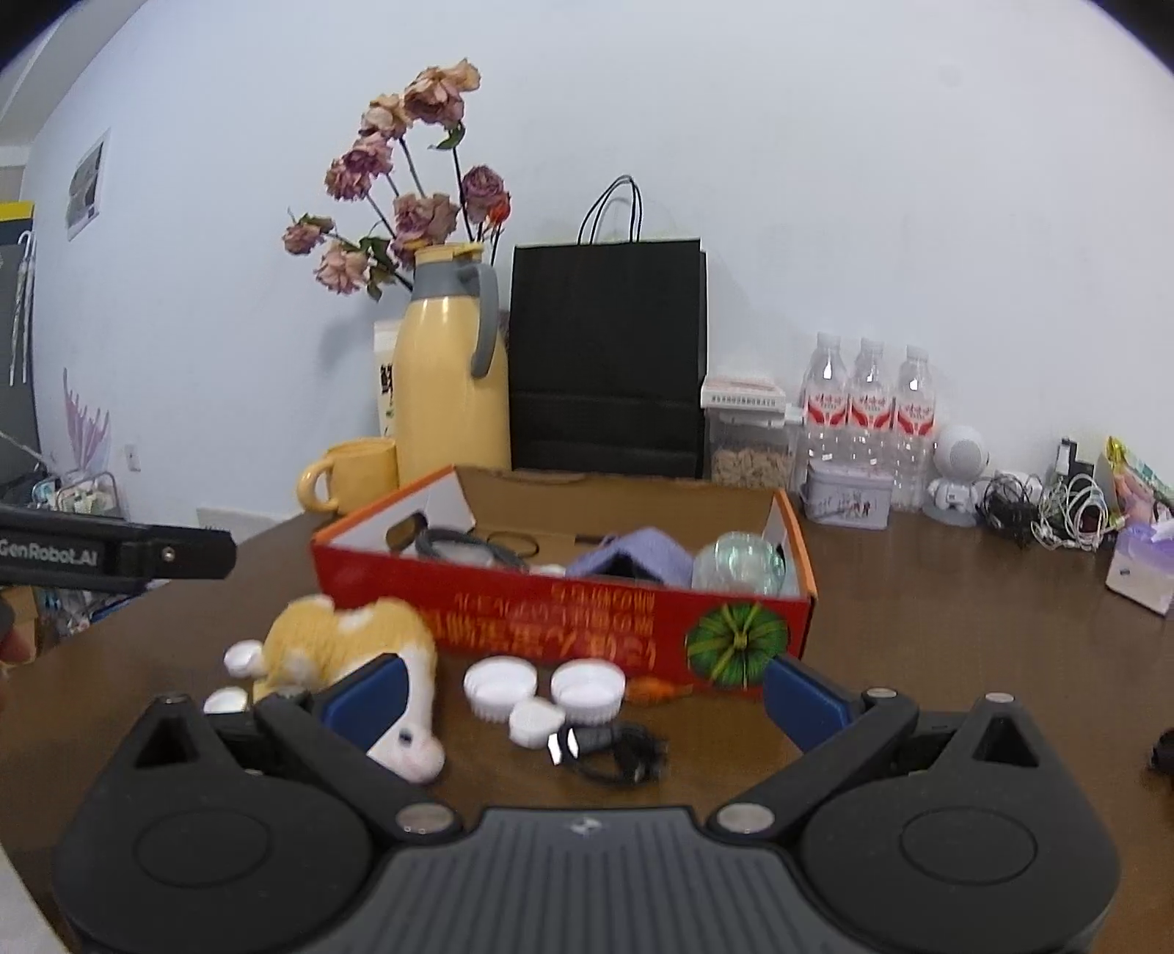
The labelled white lid @ (499, 684) measures 4.0 cm across.
The red cardboard box @ (715, 641) lies at roughly 29.5 cm from the camera.
distance from the plush toy @ (312, 647) to the labelled white lid @ (499, 684) is roughly 10.7 cm
